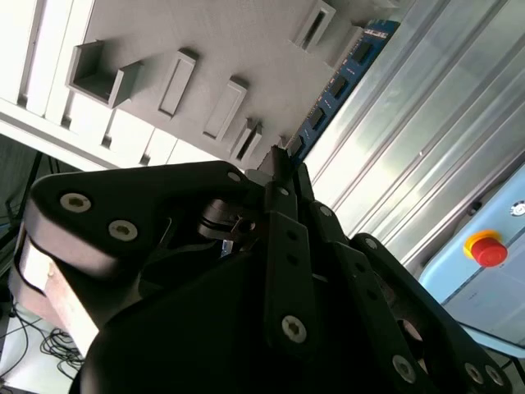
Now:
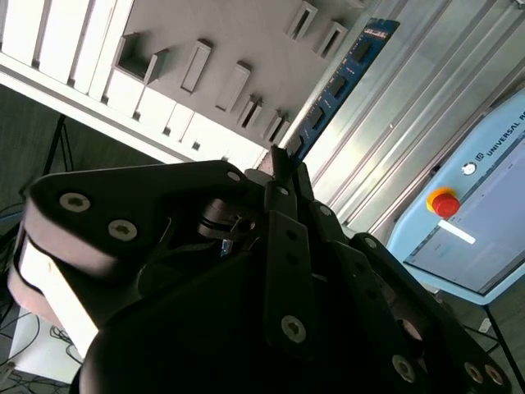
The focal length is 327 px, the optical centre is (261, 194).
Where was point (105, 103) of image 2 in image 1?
[66, 126]
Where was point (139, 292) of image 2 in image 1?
on the gripper
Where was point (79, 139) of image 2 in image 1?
hidden
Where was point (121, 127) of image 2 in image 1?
[89, 156]
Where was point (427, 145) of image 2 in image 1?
[465, 177]
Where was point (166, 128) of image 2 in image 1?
[145, 156]
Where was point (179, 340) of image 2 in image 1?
on the gripper
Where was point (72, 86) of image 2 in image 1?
[24, 107]
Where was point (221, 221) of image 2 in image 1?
moved
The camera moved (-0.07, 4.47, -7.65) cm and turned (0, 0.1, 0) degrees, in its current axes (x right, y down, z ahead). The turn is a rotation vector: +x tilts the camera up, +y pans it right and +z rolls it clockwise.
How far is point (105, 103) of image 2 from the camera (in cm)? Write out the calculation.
Same point in image 1: (66, 126)
Lens distortion: small
Without the rotation = (66, 126) rotated by (0, -0.1, 0) degrees = (65, 126)
Shift in x = 65 − 105 = -40 px
Pixels from centre = 65 − 261 = -196 px
Depth = (focal length × move right − pixels from centre × move ahead) / shift = (327 × (-0.07) − (-196) × (-7.65)) / (-40) = (-22.89 − 1499.4) / (-40) = -1522.29 / (-40) = 38.1 cm
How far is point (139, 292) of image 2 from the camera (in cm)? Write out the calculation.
Same point in image 1: it moves with the camera, so can't triangulate
Depth ≈ 7.5 cm
